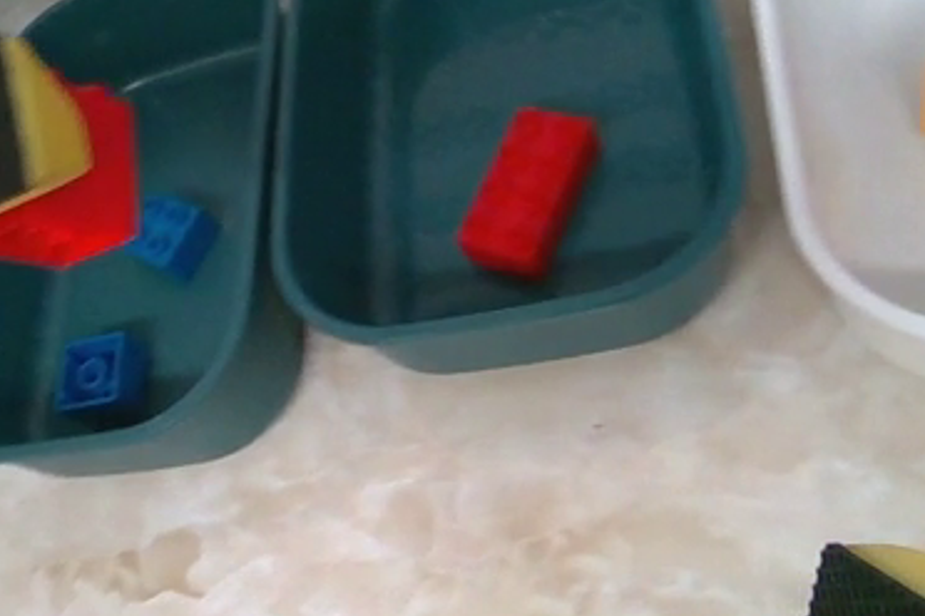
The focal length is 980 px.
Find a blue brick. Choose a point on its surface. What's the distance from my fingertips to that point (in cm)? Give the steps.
Where the fingertips would meet: pixel (350, 595), depth ≈ 9.3 cm
Blue brick: pixel (175, 239), depth ≈ 44.1 cm
Ahead = object depth - fingertip depth = 44.1 - 9.3 = 34.8 cm
Right of the fingertips ≈ -7.6 cm
Down from the fingertips ≈ -2.9 cm
Total distance = sqrt(ahead^2 + right^2 + down^2) = sqrt(34.8^2 + (-7.6)^2 + (-2.9)^2) = 35.7 cm
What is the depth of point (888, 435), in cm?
30.1
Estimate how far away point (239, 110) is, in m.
0.49
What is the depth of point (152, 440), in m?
0.34
